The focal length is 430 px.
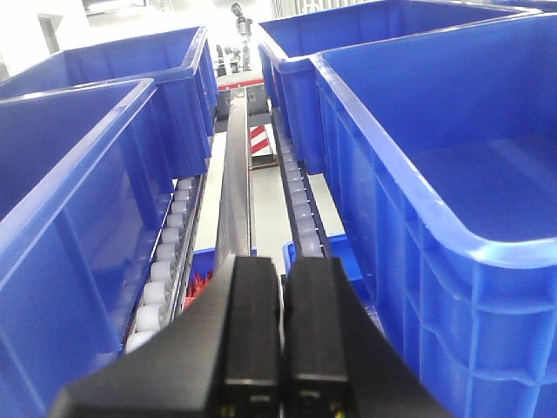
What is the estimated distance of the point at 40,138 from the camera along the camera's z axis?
550mm

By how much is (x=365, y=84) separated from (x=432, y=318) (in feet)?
1.242

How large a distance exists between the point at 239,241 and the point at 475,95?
36.4 centimetres

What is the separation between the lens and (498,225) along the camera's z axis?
44.5 centimetres

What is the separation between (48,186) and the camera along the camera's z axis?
0.916 ft

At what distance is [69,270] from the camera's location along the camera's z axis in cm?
29.2

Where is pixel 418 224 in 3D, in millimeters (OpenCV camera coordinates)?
(78, 18, 223)

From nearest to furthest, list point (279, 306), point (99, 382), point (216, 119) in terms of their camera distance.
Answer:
point (99, 382) < point (279, 306) < point (216, 119)

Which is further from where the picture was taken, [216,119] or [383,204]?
[216,119]

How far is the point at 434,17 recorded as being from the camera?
81.3 centimetres

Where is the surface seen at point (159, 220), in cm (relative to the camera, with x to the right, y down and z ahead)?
(-13.2, 3.7, 52.2)

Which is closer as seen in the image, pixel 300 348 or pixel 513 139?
pixel 300 348

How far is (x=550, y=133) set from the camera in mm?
578

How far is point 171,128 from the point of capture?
608 mm

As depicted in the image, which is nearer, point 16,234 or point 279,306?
point 279,306

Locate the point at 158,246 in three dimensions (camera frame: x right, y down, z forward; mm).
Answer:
(-131, 67, 516)

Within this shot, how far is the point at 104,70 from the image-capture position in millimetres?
922

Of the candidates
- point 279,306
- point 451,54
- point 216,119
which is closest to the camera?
point 279,306

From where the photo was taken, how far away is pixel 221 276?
0.105 m

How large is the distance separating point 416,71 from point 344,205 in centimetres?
20.7

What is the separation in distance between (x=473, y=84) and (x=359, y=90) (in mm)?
150

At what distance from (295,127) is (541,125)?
33.1cm

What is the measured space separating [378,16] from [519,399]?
0.905 meters
